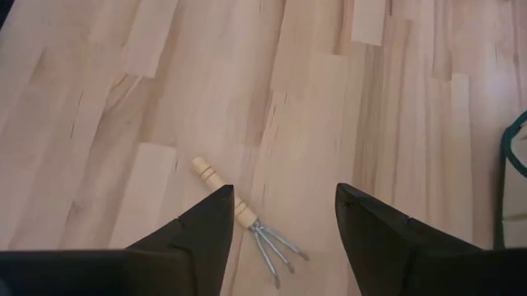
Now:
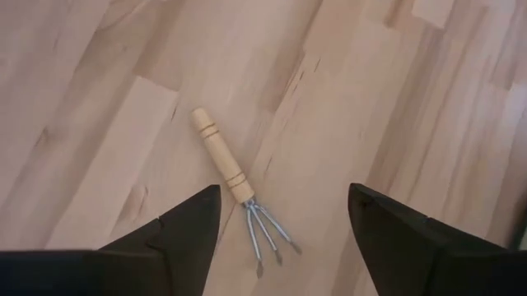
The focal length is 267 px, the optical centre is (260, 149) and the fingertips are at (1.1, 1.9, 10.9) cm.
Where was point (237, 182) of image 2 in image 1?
[239, 210]
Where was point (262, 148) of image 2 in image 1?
[255, 177]
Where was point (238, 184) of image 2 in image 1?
[241, 212]
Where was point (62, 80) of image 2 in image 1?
[81, 160]
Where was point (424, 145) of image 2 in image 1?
[393, 144]
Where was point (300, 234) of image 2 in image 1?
[305, 243]
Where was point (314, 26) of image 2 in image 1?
[275, 68]
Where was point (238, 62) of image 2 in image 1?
[220, 111]
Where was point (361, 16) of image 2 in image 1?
[311, 51]
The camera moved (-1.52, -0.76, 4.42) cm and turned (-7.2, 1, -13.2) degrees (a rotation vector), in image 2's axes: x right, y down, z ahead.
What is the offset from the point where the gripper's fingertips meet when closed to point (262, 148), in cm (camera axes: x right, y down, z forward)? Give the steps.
Same point in image 1: (255, 177)
Lens distortion: small
Corrected for the turn = (255, 177) rotated by (7.2, -1, 13.2) degrees = (248, 141)
Parallax in x = 248 - 262 = -14 px
Pixels from centre = 248 - 260 = -12 px
Depth = (focal length · move right - pixels from centre · move ahead) / parallax = (267 · (-1.52) - (-12) · 4.42) / (-14) = (-405.84 - (-53.04)) / (-14) = -352.8 / (-14) = 25.2 cm
Right of the camera = (x - centre x) · depth / focal length = (262 - 260) · 25.2 / 267 = 0.2 cm
Down from the camera = (y - centre y) · depth / focal length = (148 - 149) · 25.2 / 267 = -0.1 cm
Offset = (right, down, depth) - fingertips = (0.2, -0.1, 25.2) - (1.1, 1.9, 10.9) = (-0.9, -2.0, 14.3) cm
Between the fingers? no
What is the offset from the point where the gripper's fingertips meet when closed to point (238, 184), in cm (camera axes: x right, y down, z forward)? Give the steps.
Same point in image 1: (241, 212)
Lens distortion: small
Corrected for the turn = (241, 212) rotated by (7.2, -1, 13.2) degrees = (227, 171)
Parallax in y = 171 - 184 = -13 px
Pixels from centre = 171 - 149 = 22 px
Depth = (focal length · move down - pixels from centre · move ahead) / parallax = (267 · (-0.76) - 22 · 4.42) / (-13) = (-202.92 - 97.24) / (-13) = -300.16 / (-13) = 23.1 cm
Right of the camera = (x - centre x) · depth / focal length = (238 - 260) · 23.1 / 267 = -1.9 cm
Down from the camera = (y - centre y) · depth / focal length = (184 - 149) · 23.1 / 267 = 3.0 cm
Offset = (right, down, depth) - fingertips = (-1.9, 3.0, 23.1) - (1.1, 1.9, 10.9) = (-3.0, 1.1, 12.2) cm
Between the fingers? no
